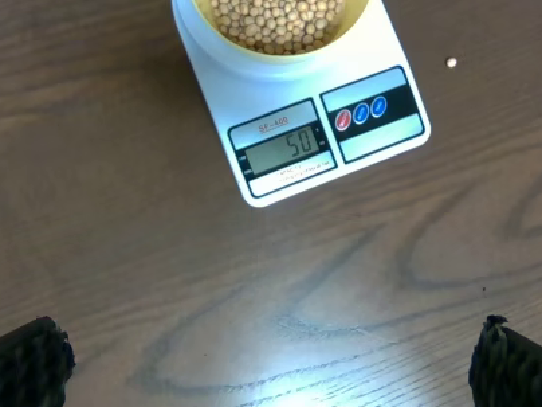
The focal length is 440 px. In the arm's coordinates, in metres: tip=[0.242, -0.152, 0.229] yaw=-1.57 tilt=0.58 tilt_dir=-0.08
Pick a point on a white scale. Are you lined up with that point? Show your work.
White scale: pixel (318, 116)
Spot straight below the gripper: (258, 278)
Offset right in the image ≈ 0.042 m
Offset up in the image ≈ 0.120 m
Image right, in the arm's axes = (cos(yaw), sin(yaw)) = (cos(-1.57), sin(-1.57)) = (0.001, -1.000)
Image up, in the arm's axes = (-sin(yaw), cos(yaw)) = (1.000, 0.001)
Move = offset right · image right + offset up · image up = 0.042 · (0.001, -1.000) + 0.120 · (1.000, 0.001) = (0.120, -0.042) m
New position = tip + move = (0.242, -0.152) + (0.120, -0.042) = (0.362, -0.194) m
Length of the move = √(0.120² + (-0.042)²) = 0.127 m
Lined up (within 0.02 m)? 0.127 ≥ 0.02, so no
